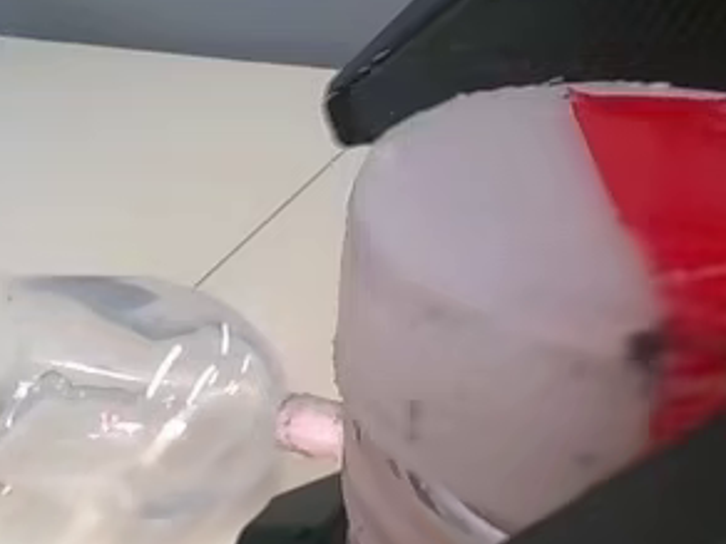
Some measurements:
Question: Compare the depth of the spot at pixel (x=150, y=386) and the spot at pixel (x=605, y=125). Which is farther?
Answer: spot at pixel (x=150, y=386)

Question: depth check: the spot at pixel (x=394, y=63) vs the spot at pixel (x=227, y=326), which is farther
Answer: spot at pixel (x=227, y=326)

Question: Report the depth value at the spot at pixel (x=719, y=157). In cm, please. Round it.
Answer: 6

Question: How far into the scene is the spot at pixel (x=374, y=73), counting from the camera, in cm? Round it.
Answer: 9

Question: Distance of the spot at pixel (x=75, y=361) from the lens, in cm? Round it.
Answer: 28

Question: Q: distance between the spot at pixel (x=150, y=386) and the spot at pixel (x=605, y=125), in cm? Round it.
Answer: 22

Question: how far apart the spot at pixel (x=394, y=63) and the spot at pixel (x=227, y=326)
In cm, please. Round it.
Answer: 20

